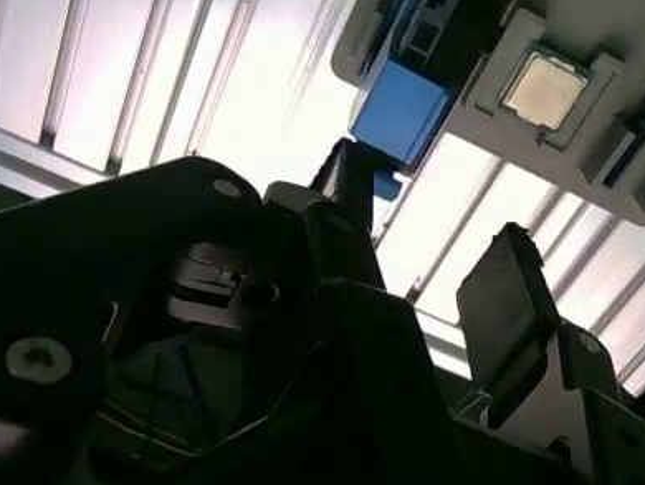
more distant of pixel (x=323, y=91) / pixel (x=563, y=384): pixel (x=323, y=91)
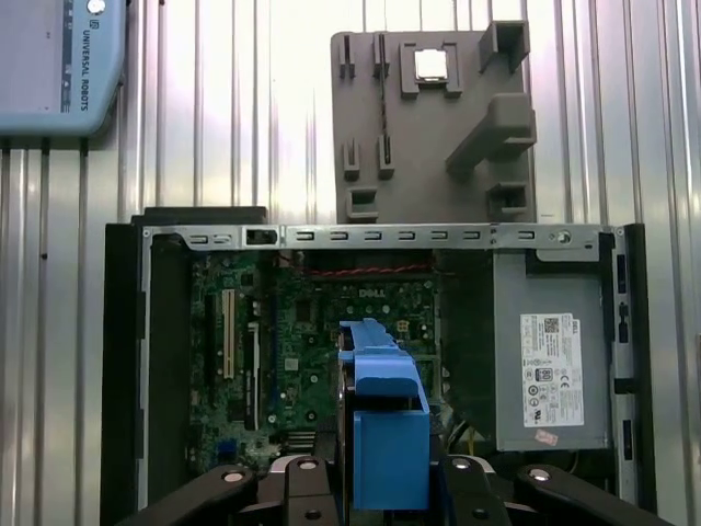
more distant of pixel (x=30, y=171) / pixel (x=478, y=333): pixel (x=30, y=171)
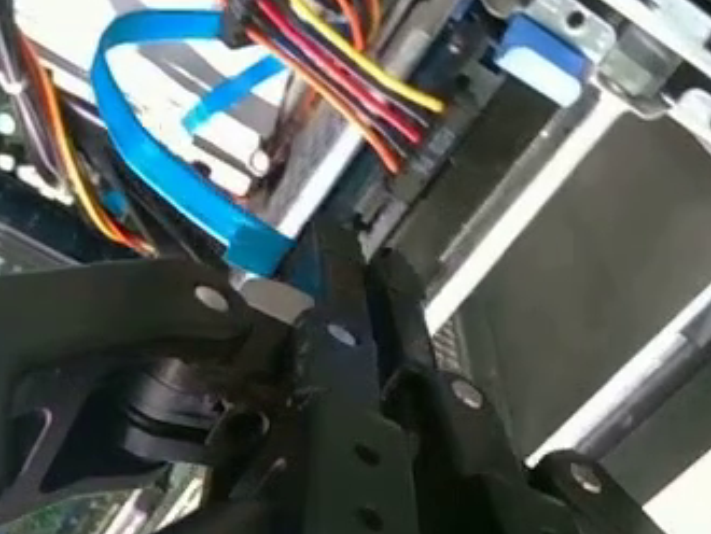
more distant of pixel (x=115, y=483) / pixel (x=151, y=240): pixel (x=151, y=240)
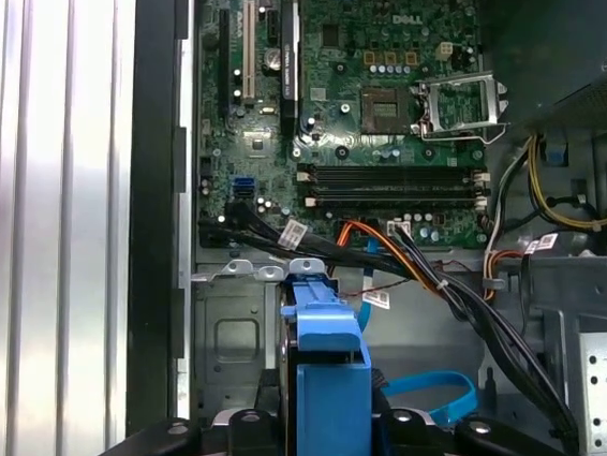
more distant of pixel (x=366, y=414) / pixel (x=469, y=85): pixel (x=469, y=85)
